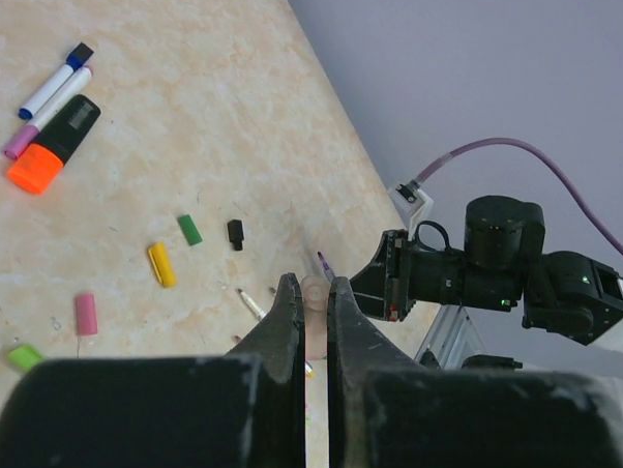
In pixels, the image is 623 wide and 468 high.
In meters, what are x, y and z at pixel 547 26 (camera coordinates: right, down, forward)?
(0.365, -0.320, 0.611)

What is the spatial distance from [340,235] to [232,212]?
0.201m

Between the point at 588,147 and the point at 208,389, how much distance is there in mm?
771

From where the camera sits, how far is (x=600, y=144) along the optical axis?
2.061 ft

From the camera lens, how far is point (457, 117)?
72.0 centimetres

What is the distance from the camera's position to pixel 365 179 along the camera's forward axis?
28.85 inches

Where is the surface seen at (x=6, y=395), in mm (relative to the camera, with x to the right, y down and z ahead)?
(-198, 105, 263)

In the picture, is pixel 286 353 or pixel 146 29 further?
pixel 146 29

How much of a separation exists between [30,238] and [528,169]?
0.713 meters

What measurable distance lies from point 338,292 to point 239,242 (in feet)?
1.097

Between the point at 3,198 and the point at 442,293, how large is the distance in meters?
0.404

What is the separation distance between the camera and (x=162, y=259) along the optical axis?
0.369 m

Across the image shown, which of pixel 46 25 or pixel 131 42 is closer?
pixel 46 25

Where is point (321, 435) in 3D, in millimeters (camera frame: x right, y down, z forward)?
(3, 54, 107)

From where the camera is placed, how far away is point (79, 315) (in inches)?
12.08

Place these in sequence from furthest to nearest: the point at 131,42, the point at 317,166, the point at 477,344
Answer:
the point at 477,344
the point at 317,166
the point at 131,42

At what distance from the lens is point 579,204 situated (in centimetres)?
66.4

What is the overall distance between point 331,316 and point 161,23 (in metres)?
0.504

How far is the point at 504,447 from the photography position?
0.099ft

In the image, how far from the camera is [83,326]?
0.304m

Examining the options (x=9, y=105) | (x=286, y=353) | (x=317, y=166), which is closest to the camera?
(x=286, y=353)

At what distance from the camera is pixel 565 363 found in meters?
0.784

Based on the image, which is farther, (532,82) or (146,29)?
(532,82)
